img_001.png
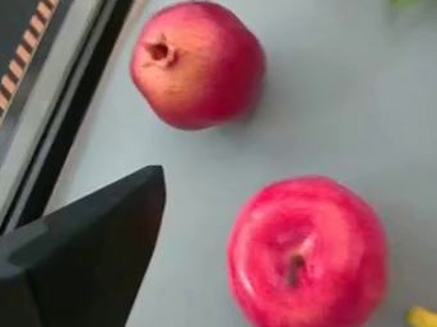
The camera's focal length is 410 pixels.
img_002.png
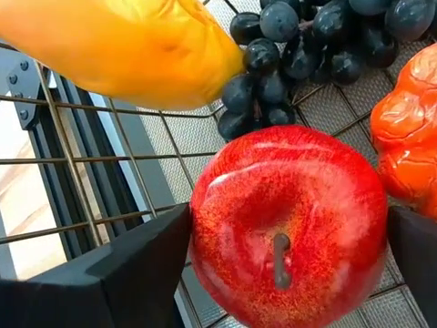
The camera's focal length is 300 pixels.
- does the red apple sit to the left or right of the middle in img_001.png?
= right
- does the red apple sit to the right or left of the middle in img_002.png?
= right
